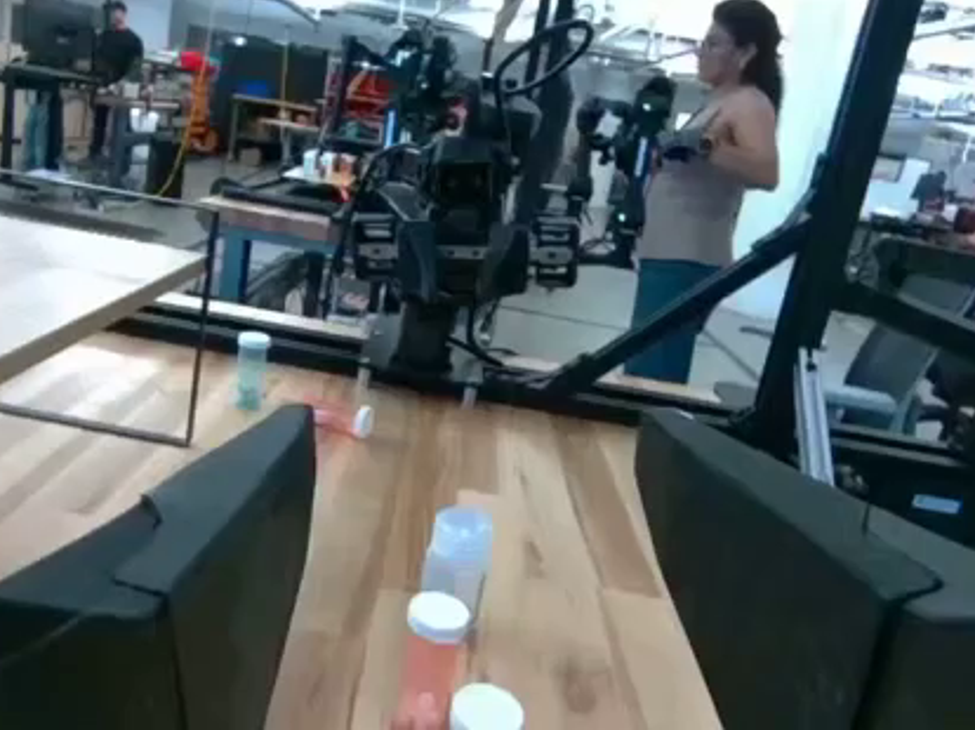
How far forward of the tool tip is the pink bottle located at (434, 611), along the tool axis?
164 mm

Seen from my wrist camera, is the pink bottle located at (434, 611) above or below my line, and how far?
down by 174 mm

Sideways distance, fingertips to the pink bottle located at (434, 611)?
left by 5 mm

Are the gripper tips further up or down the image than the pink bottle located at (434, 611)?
up

